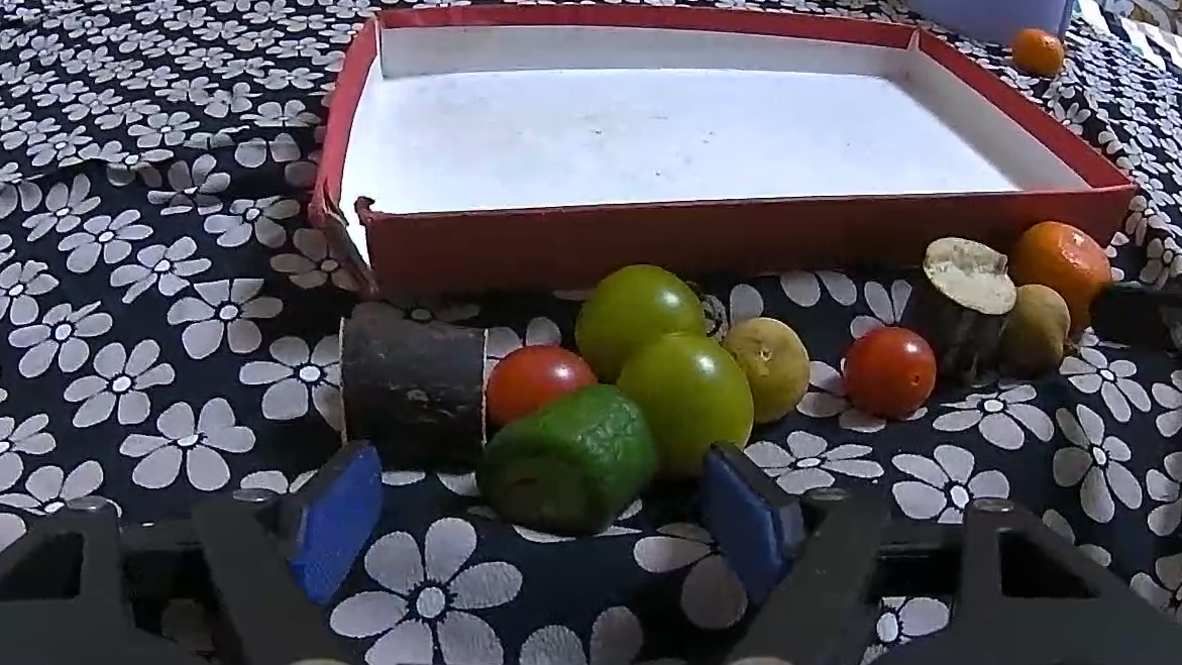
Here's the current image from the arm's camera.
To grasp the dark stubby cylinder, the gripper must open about 32 mm.
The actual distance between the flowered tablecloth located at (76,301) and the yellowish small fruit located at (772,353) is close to 224 mm.
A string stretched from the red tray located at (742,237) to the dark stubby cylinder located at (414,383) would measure 110 mm.
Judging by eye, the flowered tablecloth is 225 mm from the camera.
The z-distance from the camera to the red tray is 221 mm.
